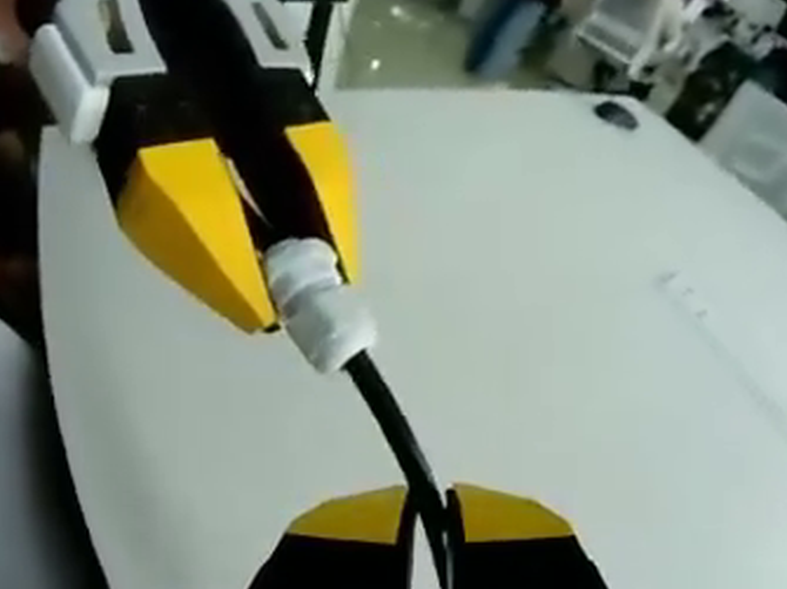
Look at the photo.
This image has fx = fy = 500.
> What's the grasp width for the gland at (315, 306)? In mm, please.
18 millimeters.
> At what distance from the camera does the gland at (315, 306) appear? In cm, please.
10.7 centimeters.
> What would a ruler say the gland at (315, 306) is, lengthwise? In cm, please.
3.0 centimeters.
